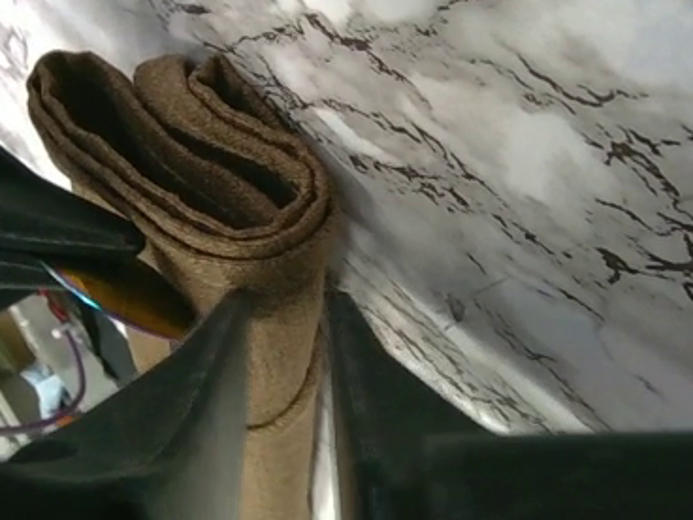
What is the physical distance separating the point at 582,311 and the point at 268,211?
6.6cm

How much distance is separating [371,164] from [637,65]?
0.201 ft

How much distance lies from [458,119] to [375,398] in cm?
4.6

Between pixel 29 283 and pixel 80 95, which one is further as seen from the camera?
pixel 80 95

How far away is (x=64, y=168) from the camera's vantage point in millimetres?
166

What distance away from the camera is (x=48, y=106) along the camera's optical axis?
164mm

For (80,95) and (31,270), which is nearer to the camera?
(31,270)

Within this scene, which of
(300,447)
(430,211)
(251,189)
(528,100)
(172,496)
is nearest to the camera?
(172,496)

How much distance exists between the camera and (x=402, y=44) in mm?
113

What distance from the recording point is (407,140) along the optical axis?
12.6cm

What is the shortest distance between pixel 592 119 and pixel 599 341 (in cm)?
3.9

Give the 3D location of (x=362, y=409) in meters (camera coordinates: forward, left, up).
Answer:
(0.088, -0.002, -0.017)

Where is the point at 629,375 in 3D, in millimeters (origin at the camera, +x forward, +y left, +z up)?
(116, -43, -18)

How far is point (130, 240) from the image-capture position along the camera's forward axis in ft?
0.500

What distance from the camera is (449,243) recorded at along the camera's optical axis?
13.4cm

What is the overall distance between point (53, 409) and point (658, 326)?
2.457 metres

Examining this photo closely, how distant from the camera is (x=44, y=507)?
4.5 centimetres

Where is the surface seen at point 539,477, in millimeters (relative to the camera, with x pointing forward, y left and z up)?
(34, -9, -10)

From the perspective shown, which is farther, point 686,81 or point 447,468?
point 686,81

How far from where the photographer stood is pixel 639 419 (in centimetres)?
12.0

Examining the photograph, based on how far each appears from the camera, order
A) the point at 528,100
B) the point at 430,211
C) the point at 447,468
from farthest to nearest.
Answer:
the point at 430,211 > the point at 528,100 > the point at 447,468

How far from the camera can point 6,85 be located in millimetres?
349

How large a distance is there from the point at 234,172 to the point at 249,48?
0.026 meters
